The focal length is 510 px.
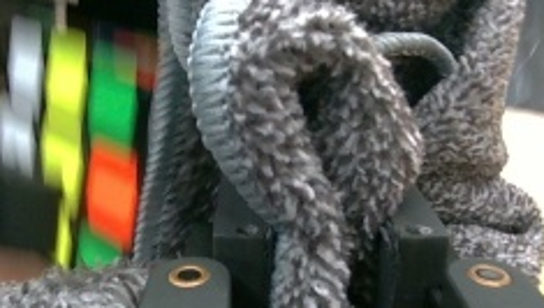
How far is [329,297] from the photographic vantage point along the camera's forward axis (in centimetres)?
7.1

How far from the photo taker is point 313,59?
0.07 metres

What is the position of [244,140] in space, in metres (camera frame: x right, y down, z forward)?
(-0.004, -0.002, 0.070)

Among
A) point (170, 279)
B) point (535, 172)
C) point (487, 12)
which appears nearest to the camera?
point (170, 279)

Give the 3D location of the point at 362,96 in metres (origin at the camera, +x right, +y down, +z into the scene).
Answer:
(0.013, -0.009, 0.075)

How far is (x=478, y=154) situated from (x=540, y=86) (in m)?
1.91

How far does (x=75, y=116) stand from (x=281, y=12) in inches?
2.46

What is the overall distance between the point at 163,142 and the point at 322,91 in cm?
3.6

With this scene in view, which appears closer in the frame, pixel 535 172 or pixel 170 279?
pixel 170 279

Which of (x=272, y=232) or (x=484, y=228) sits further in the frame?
(x=484, y=228)

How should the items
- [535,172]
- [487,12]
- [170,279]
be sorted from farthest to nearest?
[535,172] → [487,12] → [170,279]

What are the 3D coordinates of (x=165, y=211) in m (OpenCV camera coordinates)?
(-0.020, 0.011, 0.095)

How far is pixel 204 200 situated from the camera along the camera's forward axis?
0.09 metres

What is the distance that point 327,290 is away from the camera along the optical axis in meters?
0.07

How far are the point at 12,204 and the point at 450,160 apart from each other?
9.7 cm

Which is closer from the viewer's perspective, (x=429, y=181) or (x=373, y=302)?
(x=373, y=302)

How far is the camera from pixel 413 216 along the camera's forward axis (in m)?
0.08

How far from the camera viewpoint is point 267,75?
69 mm

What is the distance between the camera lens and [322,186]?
0.07 metres

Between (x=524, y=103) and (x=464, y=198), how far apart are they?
73.38 inches

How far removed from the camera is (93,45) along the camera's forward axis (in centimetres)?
11.1

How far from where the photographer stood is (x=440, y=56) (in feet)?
0.30
